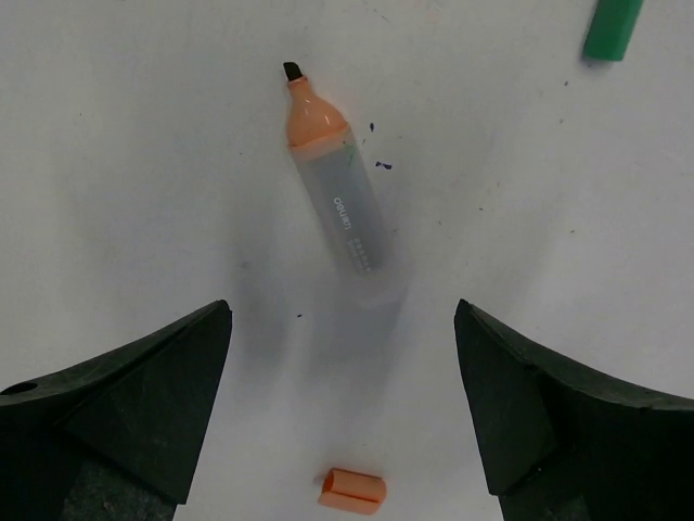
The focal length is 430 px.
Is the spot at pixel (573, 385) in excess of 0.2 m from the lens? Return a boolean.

False

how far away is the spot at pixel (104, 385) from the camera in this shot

0.079 m

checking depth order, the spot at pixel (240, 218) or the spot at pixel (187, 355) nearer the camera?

The spot at pixel (187, 355)

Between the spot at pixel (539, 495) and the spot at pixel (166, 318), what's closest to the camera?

The spot at pixel (539, 495)

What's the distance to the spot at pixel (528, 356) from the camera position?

0.096 m

